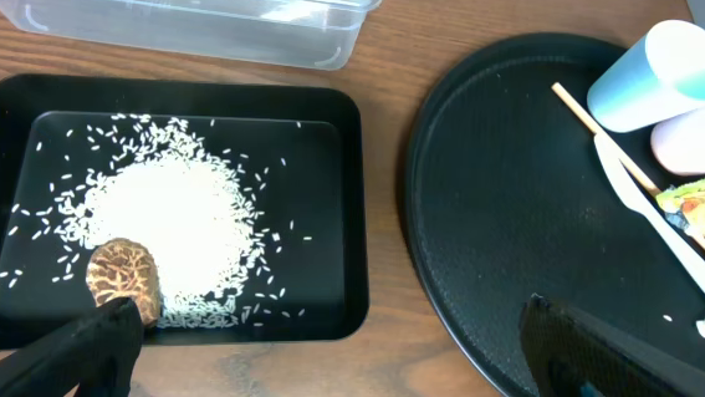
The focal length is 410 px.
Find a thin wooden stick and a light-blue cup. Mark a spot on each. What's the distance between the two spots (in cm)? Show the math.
Thin wooden stick: at (571, 102), depth: about 38.9 cm
Light-blue cup: at (650, 87), depth: about 32.1 cm
Difference across the image: about 2.5 cm
Depth difference = 38.9 - 32.1 = 6.8 cm
Total distance = sqrt(difference across the image^2 + depth difference^2) = sqrt(2.5^2 + 6.8^2) = 7.2 cm
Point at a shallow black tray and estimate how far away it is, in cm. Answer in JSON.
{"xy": [521, 227], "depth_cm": 34.4}
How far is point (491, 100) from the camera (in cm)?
38.3
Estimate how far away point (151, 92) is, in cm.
31.8
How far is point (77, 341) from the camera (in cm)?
7.3
